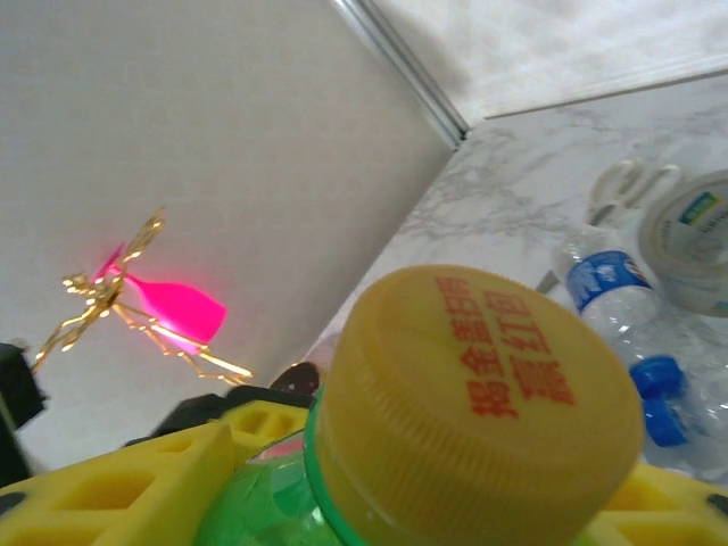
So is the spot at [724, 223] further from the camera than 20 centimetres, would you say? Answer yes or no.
Yes.
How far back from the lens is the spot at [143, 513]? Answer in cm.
6 centimetres.
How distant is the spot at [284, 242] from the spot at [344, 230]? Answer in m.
0.11 metres.
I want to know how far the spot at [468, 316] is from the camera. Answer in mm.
60 millimetres.
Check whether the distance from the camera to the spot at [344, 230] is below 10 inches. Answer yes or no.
No.
